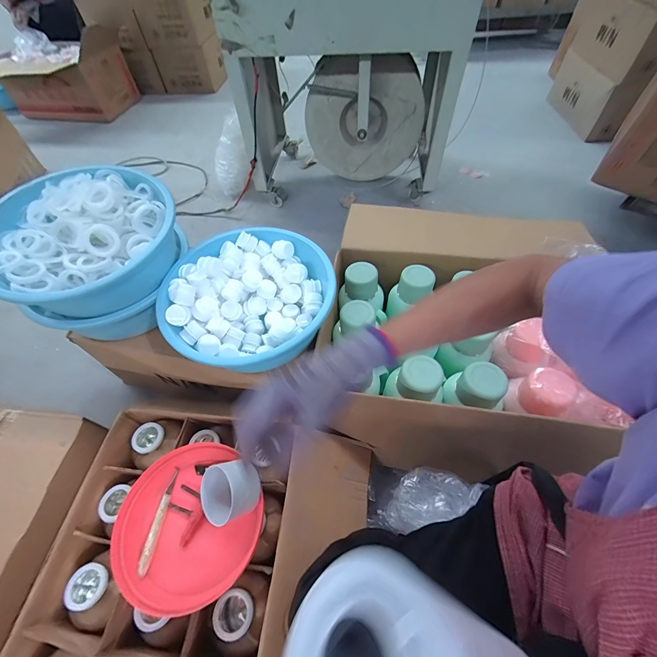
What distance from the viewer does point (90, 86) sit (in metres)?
1.842

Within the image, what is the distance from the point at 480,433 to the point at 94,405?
1030 mm

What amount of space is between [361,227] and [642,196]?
0.910 m

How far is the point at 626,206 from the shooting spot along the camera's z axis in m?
1.050

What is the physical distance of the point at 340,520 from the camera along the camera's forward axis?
1.893 feet

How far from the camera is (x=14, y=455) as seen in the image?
601mm

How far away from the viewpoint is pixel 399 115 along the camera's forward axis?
4.129 ft

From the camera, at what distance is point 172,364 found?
0.718m

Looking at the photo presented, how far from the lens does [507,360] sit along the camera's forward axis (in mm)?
712

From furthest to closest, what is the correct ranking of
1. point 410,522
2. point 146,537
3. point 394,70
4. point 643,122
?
point 394,70 > point 643,122 > point 410,522 > point 146,537

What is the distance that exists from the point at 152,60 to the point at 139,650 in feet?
9.399

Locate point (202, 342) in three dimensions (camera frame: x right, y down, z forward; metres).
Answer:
(-0.245, 0.028, 0.607)

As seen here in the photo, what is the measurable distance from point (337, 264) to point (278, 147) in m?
1.090

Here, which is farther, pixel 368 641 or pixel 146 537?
pixel 146 537

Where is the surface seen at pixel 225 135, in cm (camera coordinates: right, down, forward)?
(-44.3, -82.8, 134.0)

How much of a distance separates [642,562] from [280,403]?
270 millimetres

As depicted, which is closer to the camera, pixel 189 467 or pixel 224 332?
pixel 189 467

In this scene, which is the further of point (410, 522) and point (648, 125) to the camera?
point (648, 125)

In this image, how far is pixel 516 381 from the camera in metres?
0.663

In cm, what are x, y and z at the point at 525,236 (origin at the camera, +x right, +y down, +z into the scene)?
(49.8, -23.3, 79.1)

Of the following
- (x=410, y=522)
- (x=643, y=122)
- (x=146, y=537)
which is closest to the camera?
(x=146, y=537)

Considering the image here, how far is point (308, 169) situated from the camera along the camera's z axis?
165.4 cm

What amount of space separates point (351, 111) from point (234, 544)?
143.0 centimetres
